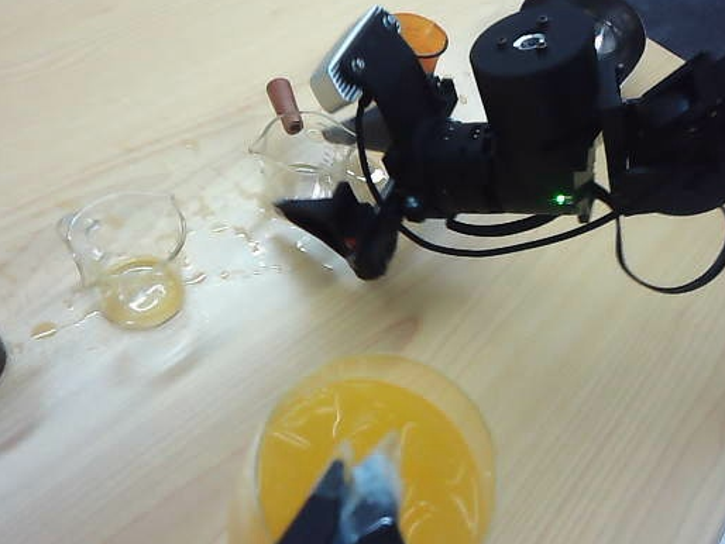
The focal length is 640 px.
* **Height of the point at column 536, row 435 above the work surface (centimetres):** 0.0
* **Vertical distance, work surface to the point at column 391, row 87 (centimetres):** 13.5
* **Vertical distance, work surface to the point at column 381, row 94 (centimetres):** 13.5
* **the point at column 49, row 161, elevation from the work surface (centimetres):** 0.0
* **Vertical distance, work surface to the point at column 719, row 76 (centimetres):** 21.1
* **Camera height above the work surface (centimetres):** 36.5
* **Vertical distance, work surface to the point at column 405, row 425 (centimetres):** 17.7
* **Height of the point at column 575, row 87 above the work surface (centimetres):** 18.7
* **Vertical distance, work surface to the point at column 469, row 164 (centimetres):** 11.7
